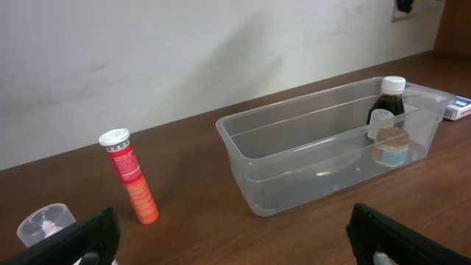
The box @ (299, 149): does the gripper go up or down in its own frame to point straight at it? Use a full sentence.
In the end effector's frame, the vertical direction toward the box @ (299, 149) is down.
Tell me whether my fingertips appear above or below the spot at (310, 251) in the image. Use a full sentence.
In the image, the fingertips are above the spot at (310, 251).
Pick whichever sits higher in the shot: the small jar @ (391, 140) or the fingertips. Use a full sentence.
The small jar @ (391, 140) is higher in the shot.
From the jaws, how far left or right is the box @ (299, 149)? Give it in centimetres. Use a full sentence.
The lateral offset of the box @ (299, 149) from the gripper fingertips is 7.3 cm right.
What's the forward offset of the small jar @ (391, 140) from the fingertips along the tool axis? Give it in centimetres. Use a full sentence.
In the gripper's forward direction, the gap from the tips to the small jar @ (391, 140) measures 22.0 cm.
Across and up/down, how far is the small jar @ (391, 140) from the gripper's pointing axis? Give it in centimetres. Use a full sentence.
To line the gripper up with the small jar @ (391, 140) in its own frame, it should move 21.6 cm right and 8.2 cm down.
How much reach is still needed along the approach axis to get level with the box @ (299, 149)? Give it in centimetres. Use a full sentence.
The approach-axis offset between the TCP and the box @ (299, 149) is 16.6 cm.
